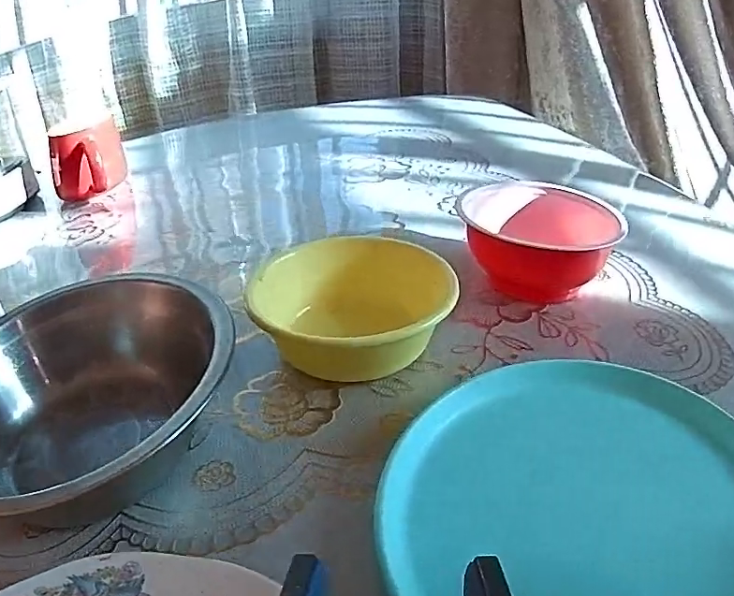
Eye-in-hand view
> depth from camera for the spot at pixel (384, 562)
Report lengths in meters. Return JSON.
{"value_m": 0.198}
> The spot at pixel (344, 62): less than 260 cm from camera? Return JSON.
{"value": true}
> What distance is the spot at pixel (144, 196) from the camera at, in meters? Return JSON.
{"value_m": 0.593}
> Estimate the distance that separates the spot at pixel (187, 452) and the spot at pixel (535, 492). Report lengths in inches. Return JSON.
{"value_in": 6.6}
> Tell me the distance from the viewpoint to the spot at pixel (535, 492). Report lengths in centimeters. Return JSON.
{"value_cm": 23.7}
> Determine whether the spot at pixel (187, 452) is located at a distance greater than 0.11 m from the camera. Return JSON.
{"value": true}
